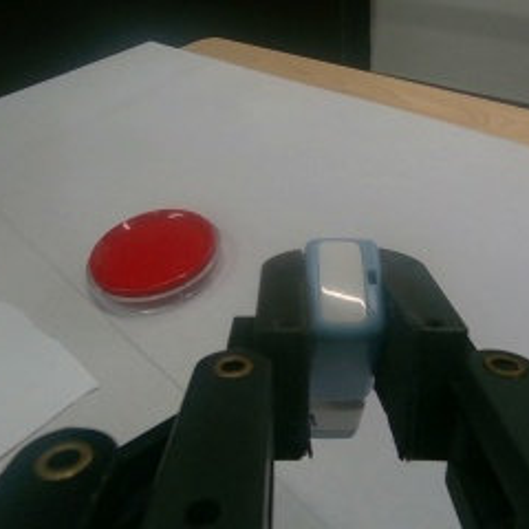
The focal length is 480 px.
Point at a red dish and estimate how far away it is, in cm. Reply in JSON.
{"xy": [155, 254], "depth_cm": 28.2}
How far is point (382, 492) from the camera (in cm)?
18.2
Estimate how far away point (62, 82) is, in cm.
54.6
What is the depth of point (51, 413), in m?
0.223
